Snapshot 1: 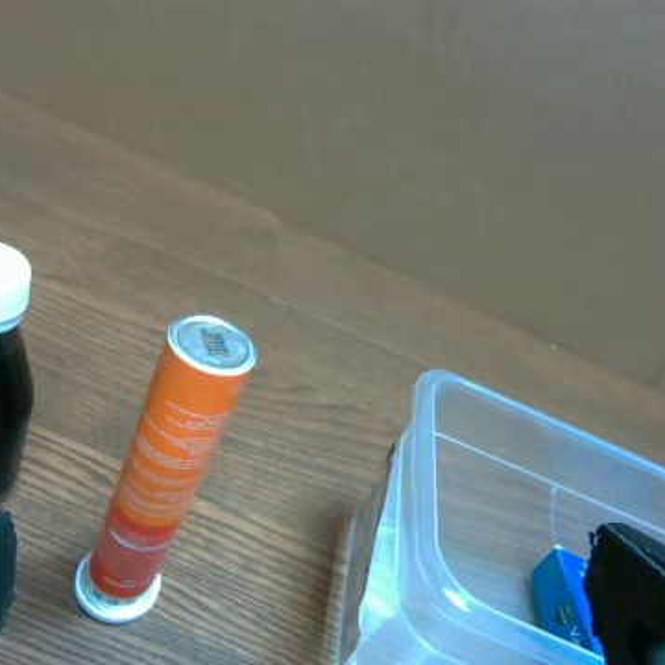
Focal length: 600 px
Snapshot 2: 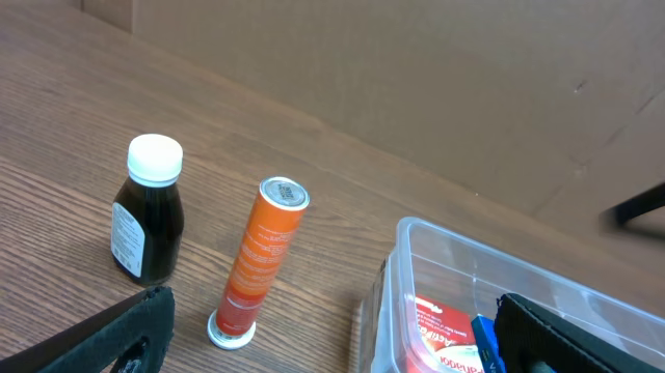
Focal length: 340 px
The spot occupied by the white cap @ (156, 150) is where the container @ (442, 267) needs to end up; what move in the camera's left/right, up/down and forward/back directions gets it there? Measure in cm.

20.3 to the left / 9.3 up / 9.1 back

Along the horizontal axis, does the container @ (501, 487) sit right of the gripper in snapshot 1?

yes

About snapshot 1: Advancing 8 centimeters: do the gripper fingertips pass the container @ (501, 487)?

no

